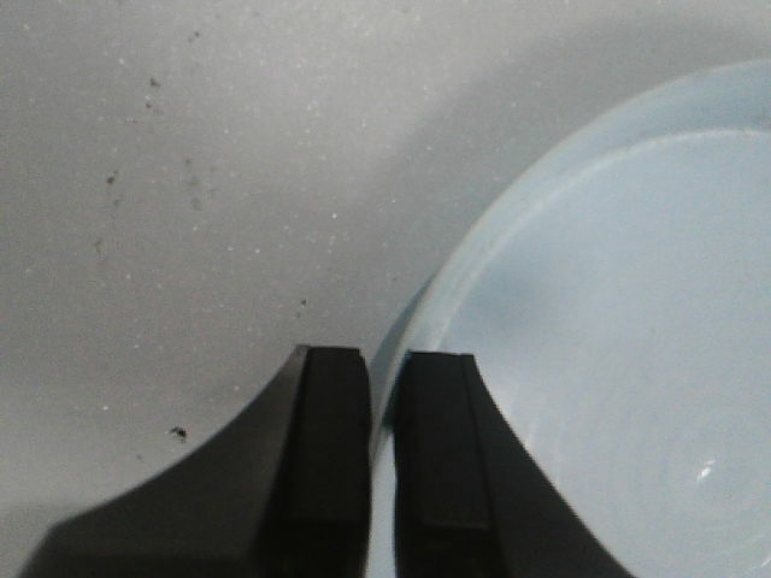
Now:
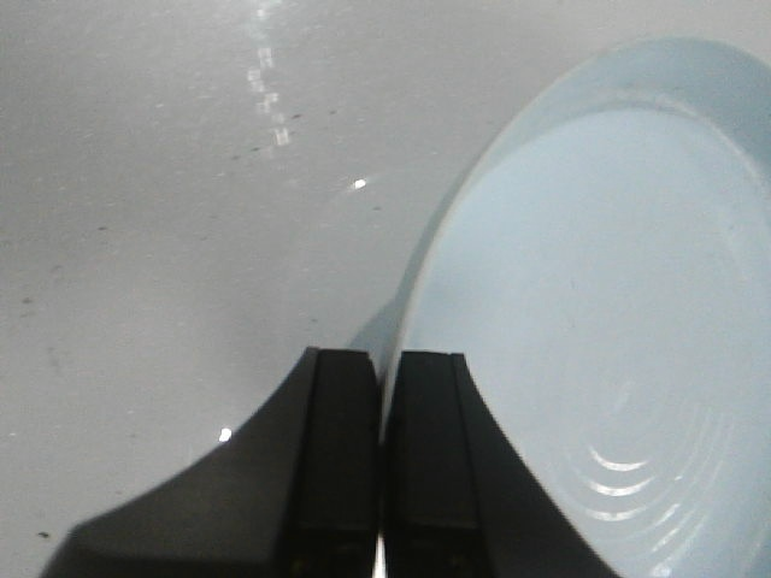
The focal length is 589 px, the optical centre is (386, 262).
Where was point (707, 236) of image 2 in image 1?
out of view
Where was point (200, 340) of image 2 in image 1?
[417, 172]
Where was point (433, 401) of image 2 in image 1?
on the gripper
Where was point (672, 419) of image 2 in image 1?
out of view
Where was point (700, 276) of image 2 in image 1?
out of view
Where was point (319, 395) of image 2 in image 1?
on the gripper
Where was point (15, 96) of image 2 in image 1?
out of view
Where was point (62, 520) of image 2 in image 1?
[218, 412]
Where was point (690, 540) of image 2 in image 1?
out of view
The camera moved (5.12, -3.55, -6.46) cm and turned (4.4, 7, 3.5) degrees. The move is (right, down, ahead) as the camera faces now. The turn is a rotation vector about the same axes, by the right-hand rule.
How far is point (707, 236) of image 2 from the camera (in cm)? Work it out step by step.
Same point in image 1: out of view, so can't triangulate
Depth by eye: about 17.3 cm
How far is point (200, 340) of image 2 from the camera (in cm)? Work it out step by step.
Same point in image 1: (417, 172)
Lens distortion: small
Corrected for the turn = (417, 172) rotated by (-4.4, -7, -3.5) degrees = (341, 218)
Disparity in x = 341 - 200 = 141 px
Pixels from centre = 341 - 386 = -45 px
Depth = (focal length * move right - pixels from centre * move ahead) / disparity = (589 * 5.12 - (-45) * (-6.46)) / 141 = (3015.68 - 290.7) / 141 = 2724.98 / 141 = 19.3 cm
